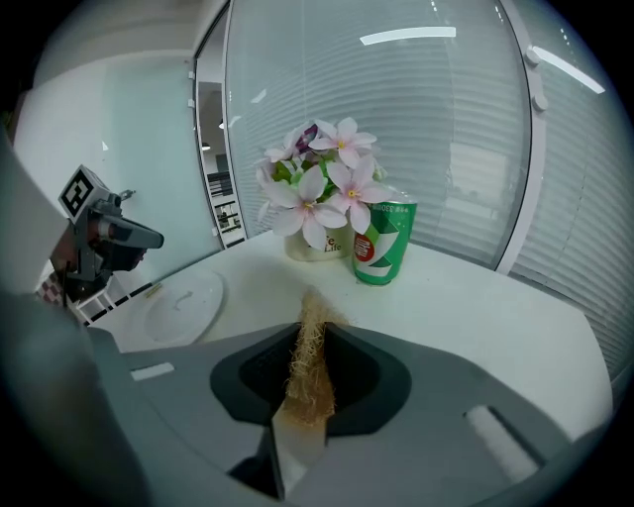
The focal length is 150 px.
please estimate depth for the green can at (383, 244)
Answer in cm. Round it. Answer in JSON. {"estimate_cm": 14}
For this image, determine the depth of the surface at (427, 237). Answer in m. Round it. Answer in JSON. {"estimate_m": 0.30}
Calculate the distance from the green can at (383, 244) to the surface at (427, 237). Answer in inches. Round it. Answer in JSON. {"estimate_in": 10}
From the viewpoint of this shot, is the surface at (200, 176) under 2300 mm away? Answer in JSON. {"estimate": true}
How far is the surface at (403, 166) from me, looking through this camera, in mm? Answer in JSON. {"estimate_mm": 268}
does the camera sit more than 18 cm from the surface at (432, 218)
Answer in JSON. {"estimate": true}
